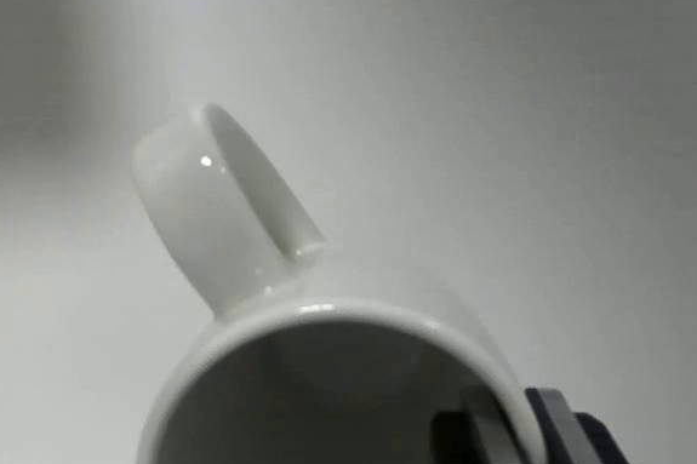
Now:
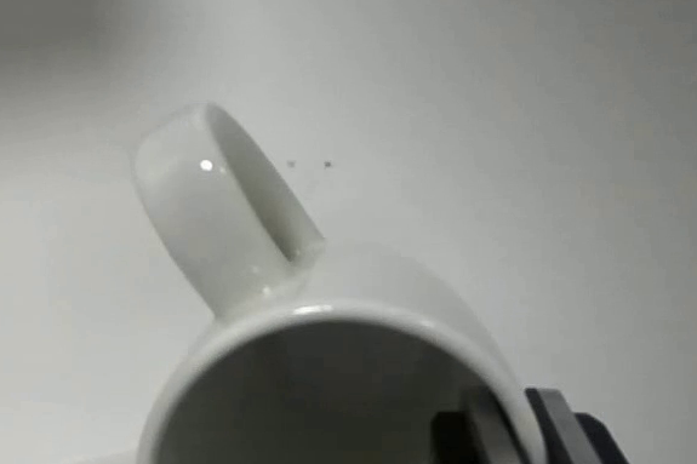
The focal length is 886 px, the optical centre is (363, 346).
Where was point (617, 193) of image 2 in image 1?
[553, 312]
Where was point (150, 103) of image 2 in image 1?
[108, 203]
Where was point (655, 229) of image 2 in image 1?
[589, 348]
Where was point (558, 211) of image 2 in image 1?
[496, 326]
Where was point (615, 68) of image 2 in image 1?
[552, 196]
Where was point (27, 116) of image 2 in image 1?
out of view
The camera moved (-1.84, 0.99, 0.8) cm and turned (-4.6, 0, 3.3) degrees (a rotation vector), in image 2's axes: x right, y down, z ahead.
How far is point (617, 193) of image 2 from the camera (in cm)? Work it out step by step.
Match in image 1: (553, 312)
Lens distortion: small
Corrected for the turn = (553, 312) rotated by (4.6, 0, -3.3) degrees = (550, 229)
Disparity in x = 550 - 617 = -67 px
Pixels from centre = 550 - 363 = 187 px
Depth = (focal length * move right - pixels from centre * move ahead) / disparity = (886 * (-1.84) - 187 * 0.8) / (-67) = (-1630.24 - 149.6) / (-67) = -1779.84 / (-67) = 26.6 cm
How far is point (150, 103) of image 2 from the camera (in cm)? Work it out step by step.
Match in image 1: (108, 203)
Lens distortion: small
Corrected for the turn = (108, 203) rotated by (4.6, 0, -3.3) degrees = (94, 144)
Disparity in x = 94 - 150 = -56 px
Pixels from centre = 94 - 363 = -269 px
Depth = (focal length * move right - pixels from centre * move ahead) / disparity = (886 * (-1.84) - (-269) * 0.8) / (-56) = (-1630.24 - (-215.2)) / (-56) = -1415.04 / (-56) = 25.3 cm
